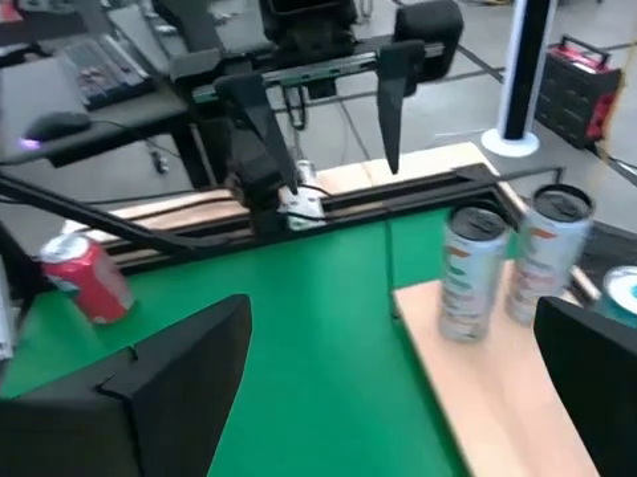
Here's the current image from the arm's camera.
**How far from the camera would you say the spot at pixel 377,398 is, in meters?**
The camera is 0.473m from the spot at pixel 377,398.

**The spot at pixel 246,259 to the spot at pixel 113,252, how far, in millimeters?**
Looks like 212mm.

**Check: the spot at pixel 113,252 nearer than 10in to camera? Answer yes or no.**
no

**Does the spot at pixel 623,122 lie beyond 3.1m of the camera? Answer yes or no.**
no

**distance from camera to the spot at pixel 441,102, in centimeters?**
It's 270.5cm away.

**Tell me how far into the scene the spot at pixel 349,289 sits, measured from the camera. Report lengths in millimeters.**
I'd say 594mm.

